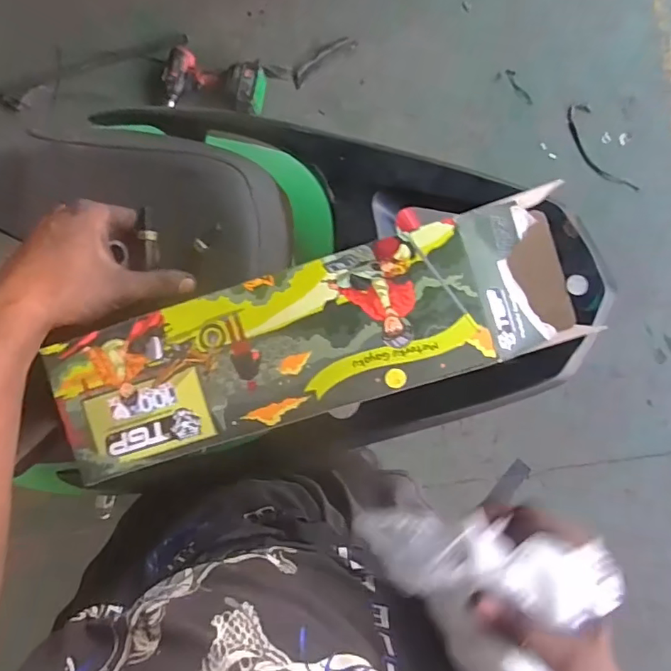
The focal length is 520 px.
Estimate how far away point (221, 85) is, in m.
1.235
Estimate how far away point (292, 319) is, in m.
0.345
